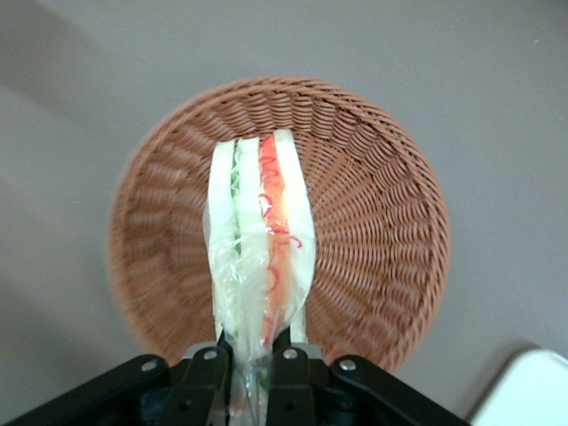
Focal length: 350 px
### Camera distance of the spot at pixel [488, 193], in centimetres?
34.6

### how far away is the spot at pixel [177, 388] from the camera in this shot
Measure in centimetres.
9.3

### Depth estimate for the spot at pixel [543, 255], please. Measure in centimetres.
35.0

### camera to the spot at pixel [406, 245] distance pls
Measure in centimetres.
31.8

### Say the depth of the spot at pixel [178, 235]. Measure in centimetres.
33.7

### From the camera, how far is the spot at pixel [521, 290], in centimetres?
35.2

